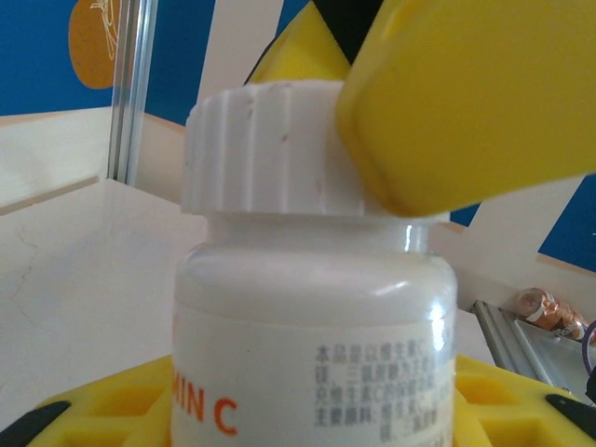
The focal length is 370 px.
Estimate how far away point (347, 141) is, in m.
0.04
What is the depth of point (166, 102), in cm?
66.9
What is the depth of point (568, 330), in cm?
61.0
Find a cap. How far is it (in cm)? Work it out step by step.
Location: (265, 151)
Opposite edges: (284, 213), (287, 82)
Apparent span = sqrt((287 - 284)^2 + (213 - 82)^2) = 131 px
Actual span: about 1.7 cm
Depth = focal length * actual span / apparent span = 370 * 1.7 / 131 = 4.8 cm
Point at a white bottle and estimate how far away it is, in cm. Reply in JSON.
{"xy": [315, 306], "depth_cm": 4.2}
